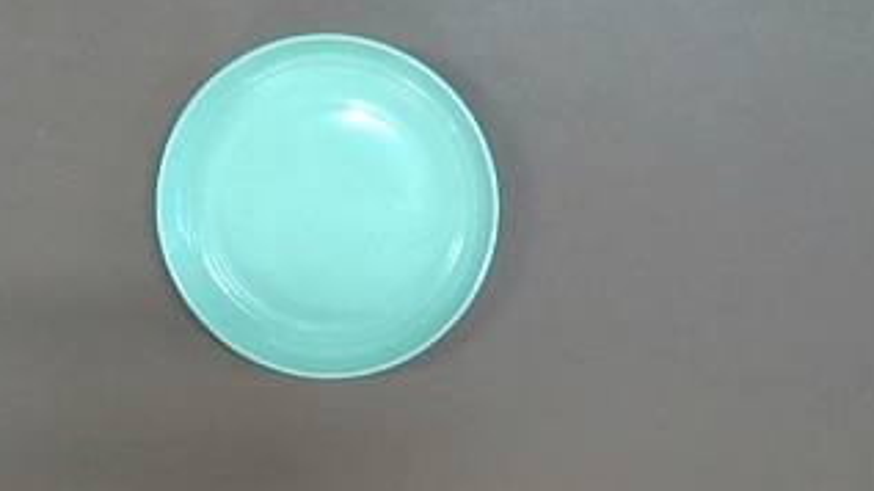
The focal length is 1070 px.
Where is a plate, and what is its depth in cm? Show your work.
Location: (329, 183)
Opposite edges: (328, 34), (328, 376)
Size in pixels = 376 - 34 = 342 px
Real size ≈ 19.8 cm
Distance = focal length * real size / size in pixels = 1070 * 19.8 / 342 = 61.9 cm
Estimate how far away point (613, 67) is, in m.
0.617
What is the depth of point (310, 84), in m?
0.621
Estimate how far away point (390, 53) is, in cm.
59.9
